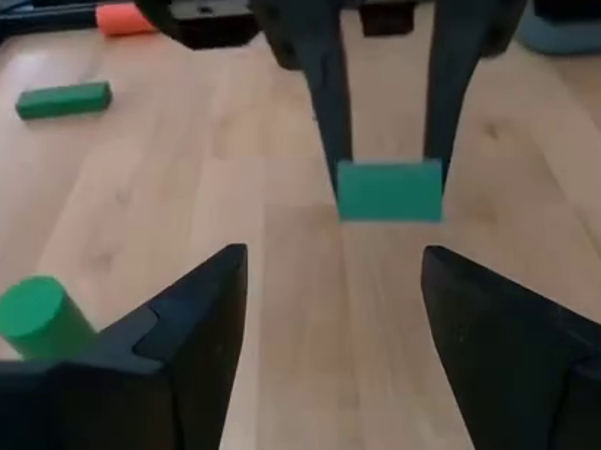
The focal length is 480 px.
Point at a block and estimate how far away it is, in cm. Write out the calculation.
Location: (49, 103)
Edges: (16, 107), (110, 95)
Size in pixels = sqrt((110 - 16)^2 + (107 - 95)^2) = 95 px
Physical size ≈ 7.9 cm
Depth = focal length * physical size / size in pixels = 480 * 7.9 / 95 = 39.9 cm
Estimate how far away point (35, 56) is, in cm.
48.2
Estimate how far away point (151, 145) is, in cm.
36.4
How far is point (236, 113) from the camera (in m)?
0.38
